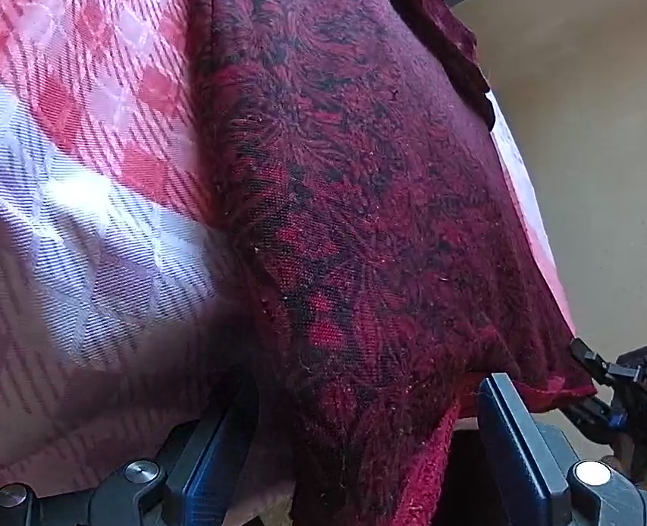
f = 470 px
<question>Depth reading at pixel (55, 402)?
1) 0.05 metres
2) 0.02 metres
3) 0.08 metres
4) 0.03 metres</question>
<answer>3) 0.08 metres</answer>
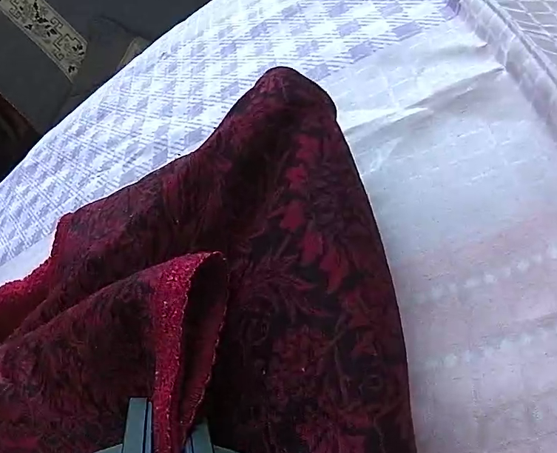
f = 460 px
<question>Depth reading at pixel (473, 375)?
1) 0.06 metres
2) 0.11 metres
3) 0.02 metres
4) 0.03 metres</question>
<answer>2) 0.11 metres</answer>
